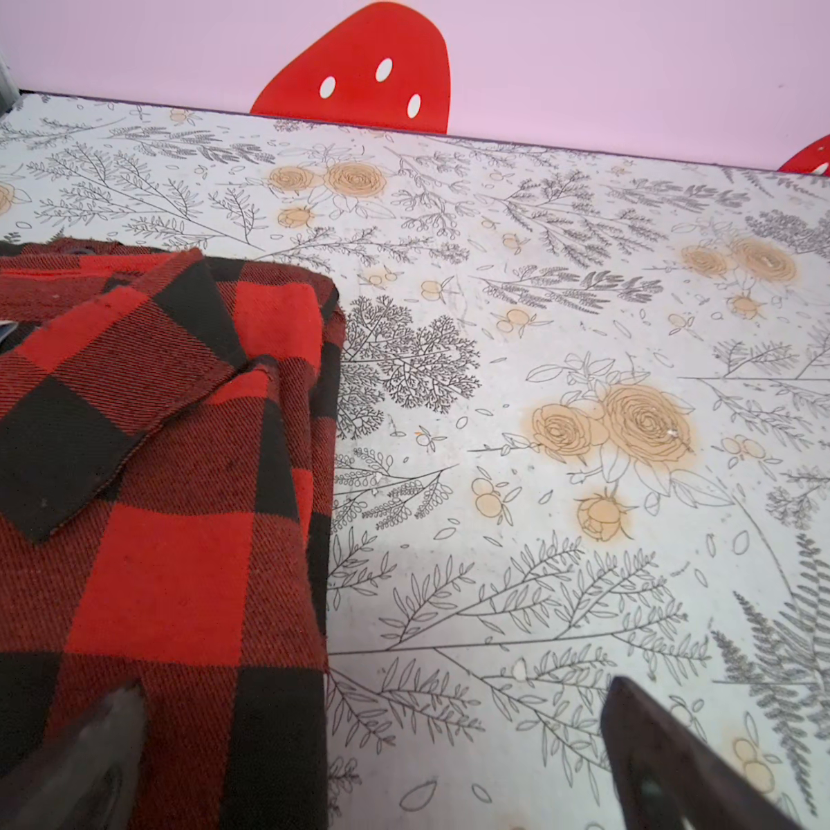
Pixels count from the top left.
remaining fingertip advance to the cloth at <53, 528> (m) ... 0.03
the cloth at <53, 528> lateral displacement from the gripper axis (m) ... left by 0.08
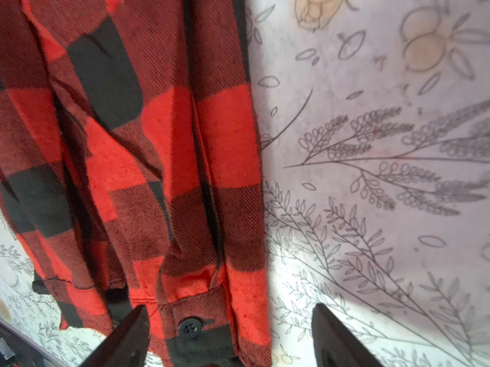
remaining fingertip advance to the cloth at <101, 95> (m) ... 0.06
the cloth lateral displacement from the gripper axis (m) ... left by 0.06
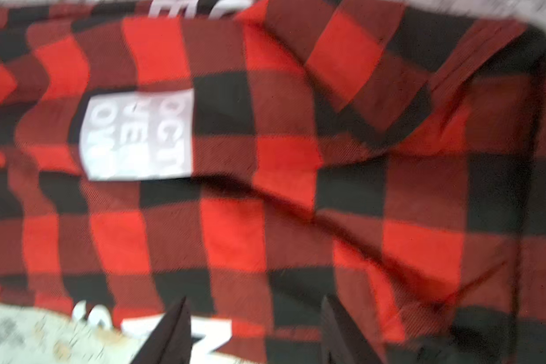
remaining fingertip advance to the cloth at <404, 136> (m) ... 0.09
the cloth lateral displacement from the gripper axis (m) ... right by 0.09
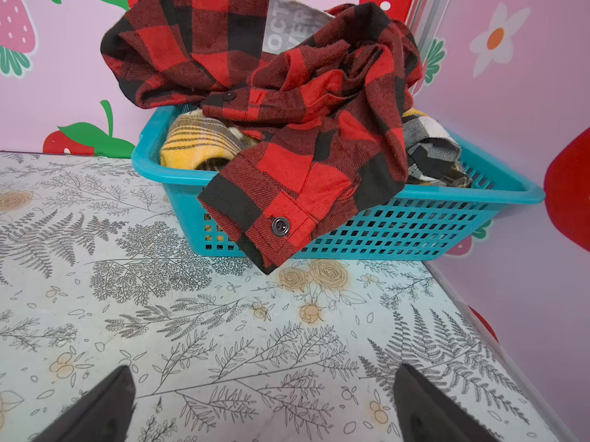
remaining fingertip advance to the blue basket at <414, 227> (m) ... 0.17
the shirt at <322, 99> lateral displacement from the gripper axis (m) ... right by 0.05
